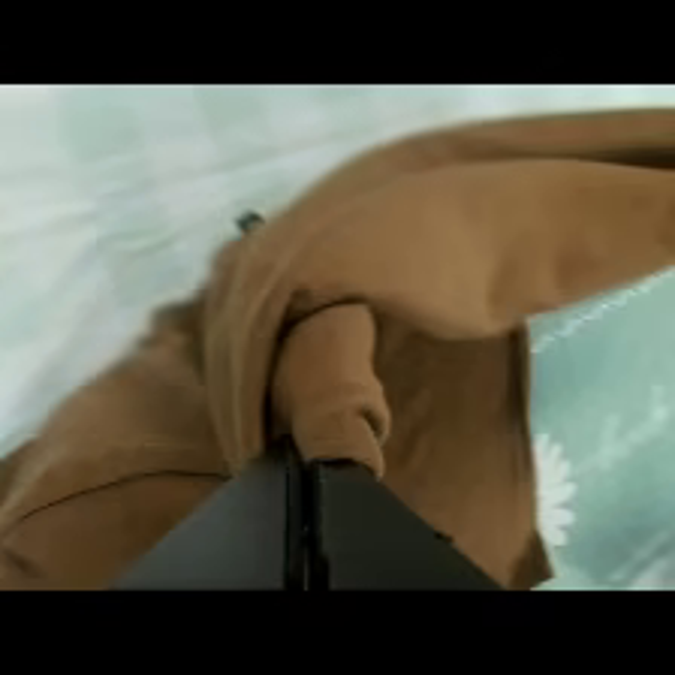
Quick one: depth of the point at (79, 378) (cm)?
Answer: 36.7 centimetres
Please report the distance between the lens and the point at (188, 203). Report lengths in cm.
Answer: 40.0 centimetres
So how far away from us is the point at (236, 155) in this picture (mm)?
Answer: 416 millimetres
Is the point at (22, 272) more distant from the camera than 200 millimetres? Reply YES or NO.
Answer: YES
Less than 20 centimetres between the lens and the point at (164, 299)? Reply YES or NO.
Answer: NO
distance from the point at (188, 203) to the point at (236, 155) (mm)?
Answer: 43 millimetres
